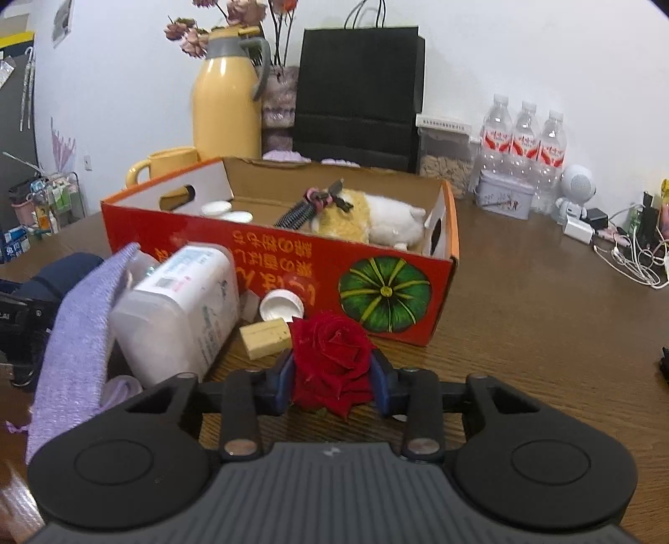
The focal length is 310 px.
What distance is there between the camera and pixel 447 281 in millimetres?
180

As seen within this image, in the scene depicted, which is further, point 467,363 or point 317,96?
point 317,96

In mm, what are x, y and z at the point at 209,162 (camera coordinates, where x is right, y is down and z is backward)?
(-179, -168, -402)

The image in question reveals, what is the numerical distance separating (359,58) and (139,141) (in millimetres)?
948

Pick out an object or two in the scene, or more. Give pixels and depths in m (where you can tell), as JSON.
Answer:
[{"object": "red rose", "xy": [330, 347], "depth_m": 0.122}, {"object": "red box", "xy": [293, 260], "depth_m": 0.203}, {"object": "plush toy", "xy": [376, 218], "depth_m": 0.312}, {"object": "wooden block", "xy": [266, 337], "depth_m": 0.197}, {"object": "purple bag", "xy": [75, 343]}, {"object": "coiled cable", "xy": [301, 211]}]

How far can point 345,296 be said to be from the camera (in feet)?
0.675

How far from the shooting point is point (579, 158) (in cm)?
48.1

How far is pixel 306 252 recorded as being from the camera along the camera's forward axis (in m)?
0.197

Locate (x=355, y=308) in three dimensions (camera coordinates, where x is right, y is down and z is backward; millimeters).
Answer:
(15, 19, -209)

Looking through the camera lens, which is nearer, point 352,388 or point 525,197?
point 352,388

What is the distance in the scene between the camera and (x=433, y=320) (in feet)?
0.642

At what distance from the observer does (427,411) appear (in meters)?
0.070

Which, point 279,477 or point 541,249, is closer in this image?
point 279,477

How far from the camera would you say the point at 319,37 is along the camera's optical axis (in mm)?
500

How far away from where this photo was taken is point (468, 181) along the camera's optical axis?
529 millimetres

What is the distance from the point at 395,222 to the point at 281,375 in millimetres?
248

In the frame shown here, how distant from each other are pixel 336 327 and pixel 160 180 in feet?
1.053

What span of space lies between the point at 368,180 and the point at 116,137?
1279 mm
